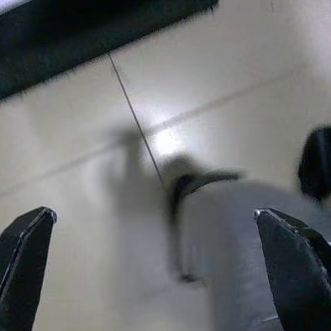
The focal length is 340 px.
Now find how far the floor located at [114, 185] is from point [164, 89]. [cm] ~19.6 centimeters
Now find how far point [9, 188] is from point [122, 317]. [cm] ~32.9 centimeters
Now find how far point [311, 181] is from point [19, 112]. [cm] ~54.2 centimeters
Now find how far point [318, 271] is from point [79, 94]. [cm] ~58.8 centimeters
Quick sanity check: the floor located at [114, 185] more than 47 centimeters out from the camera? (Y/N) Y.
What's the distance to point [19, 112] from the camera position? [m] Estimated at 0.609 meters.
